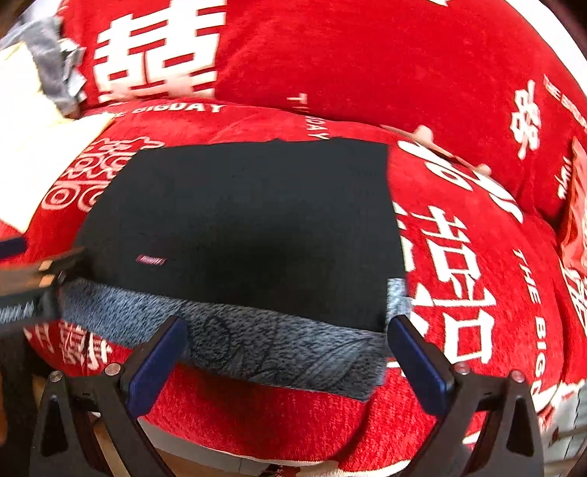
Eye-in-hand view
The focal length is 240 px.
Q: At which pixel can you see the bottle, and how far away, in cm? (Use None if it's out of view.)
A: None
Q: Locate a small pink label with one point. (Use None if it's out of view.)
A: [151, 260]
